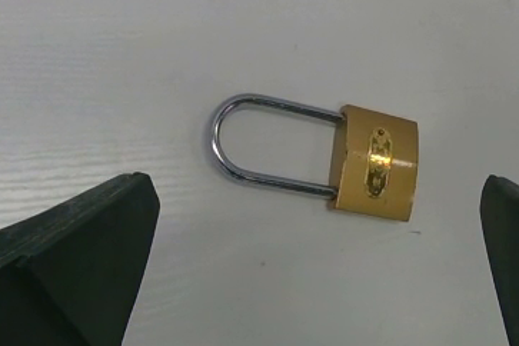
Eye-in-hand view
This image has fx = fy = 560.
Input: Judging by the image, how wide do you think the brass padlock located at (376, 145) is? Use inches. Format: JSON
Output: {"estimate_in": 1.8}
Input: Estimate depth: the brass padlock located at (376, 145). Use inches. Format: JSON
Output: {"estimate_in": 11.7}
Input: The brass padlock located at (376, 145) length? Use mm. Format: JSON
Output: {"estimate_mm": 111}
